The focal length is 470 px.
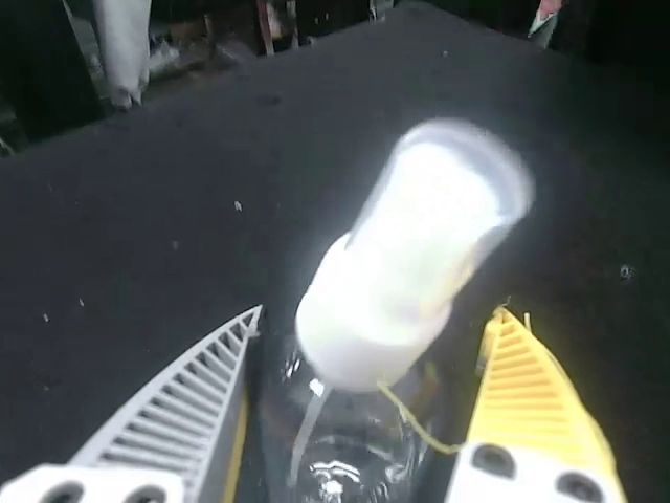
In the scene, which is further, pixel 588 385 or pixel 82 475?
pixel 588 385

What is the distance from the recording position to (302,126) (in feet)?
1.259

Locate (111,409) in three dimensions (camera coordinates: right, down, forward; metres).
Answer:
(-0.097, 0.069, 0.208)

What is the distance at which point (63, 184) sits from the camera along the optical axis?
35.1cm

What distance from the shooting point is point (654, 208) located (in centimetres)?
26.8

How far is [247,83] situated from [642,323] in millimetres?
384

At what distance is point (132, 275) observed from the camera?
27.0 cm

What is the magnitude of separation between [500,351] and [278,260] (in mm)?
169

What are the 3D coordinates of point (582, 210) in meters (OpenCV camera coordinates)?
(0.144, -0.023, 0.274)

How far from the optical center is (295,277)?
0.839 ft

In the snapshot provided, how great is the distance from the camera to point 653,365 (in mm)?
196

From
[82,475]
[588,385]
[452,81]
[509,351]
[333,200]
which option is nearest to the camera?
[82,475]

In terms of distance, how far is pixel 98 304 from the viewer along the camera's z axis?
25.6 cm

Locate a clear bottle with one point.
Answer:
(345,451)

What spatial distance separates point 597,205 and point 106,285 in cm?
28.4

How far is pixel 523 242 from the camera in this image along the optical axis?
0.260 meters

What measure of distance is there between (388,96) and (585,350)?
0.904ft

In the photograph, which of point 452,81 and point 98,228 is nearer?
point 98,228
